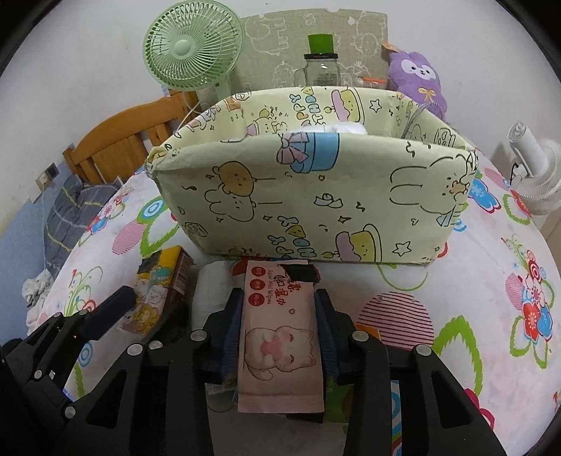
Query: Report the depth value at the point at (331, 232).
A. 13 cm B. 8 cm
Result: A.
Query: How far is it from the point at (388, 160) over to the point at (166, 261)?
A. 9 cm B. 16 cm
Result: B.
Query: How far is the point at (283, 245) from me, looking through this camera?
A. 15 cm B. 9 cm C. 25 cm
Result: A.
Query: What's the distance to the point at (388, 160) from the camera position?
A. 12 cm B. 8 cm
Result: B.
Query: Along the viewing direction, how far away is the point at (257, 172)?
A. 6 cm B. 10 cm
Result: B.
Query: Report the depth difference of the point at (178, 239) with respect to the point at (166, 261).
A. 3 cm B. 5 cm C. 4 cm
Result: B.
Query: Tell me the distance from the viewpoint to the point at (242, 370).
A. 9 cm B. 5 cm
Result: A.
